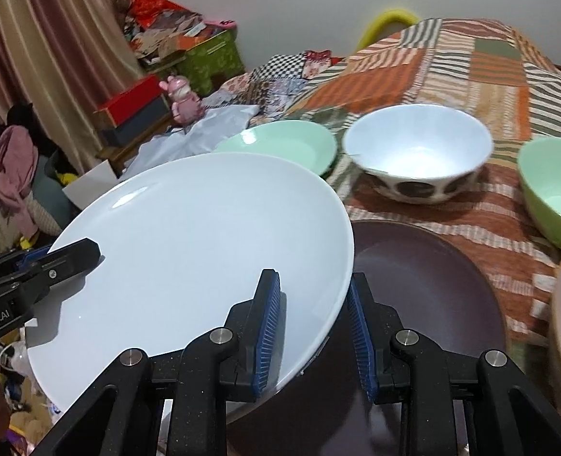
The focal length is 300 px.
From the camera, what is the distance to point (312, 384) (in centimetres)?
16.5

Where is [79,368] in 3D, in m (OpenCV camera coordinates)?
(-0.111, 0.078, 0.123)

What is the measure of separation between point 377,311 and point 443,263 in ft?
0.370

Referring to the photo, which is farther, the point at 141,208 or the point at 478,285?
the point at 141,208

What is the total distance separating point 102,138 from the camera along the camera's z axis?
4.725ft

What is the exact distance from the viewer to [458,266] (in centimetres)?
16.9

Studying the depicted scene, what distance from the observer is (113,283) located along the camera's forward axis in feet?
0.532

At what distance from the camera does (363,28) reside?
1311 millimetres

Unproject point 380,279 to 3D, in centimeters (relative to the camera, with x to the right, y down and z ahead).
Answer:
(6.9, 3.6, 19.6)

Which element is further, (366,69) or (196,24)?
(196,24)

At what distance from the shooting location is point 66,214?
0.912 m

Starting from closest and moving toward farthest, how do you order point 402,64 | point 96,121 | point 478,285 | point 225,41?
1. point 478,285
2. point 402,64
3. point 96,121
4. point 225,41

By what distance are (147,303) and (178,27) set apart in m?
2.032

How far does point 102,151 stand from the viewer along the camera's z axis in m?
1.124

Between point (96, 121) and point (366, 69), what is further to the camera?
point (96, 121)

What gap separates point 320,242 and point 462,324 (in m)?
0.105

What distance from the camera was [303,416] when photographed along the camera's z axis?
5.94 inches

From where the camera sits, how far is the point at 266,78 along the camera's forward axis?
3.413 ft

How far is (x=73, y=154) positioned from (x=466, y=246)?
1.771 m

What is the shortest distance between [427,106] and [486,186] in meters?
0.117

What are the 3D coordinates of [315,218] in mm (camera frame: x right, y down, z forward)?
(18, -5, 148)

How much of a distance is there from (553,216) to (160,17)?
227.1cm

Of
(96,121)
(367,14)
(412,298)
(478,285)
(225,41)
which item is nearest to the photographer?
(478,285)
